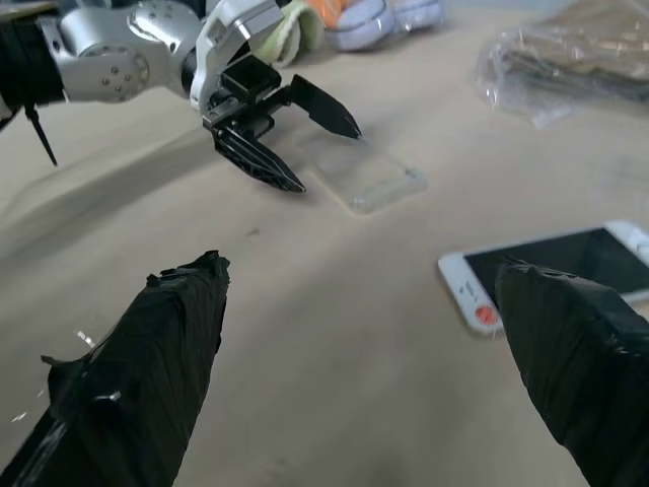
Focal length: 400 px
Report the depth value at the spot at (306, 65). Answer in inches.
19.9 inches or so.

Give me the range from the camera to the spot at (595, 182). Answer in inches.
It's 9.8 inches away.

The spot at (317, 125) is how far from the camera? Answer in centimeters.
Approximately 36.3 centimeters.

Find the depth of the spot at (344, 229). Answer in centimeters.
Approximately 26.5 centimeters.

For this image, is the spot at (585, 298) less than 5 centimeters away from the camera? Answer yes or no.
No

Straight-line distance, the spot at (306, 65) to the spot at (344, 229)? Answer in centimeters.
32.5 centimeters

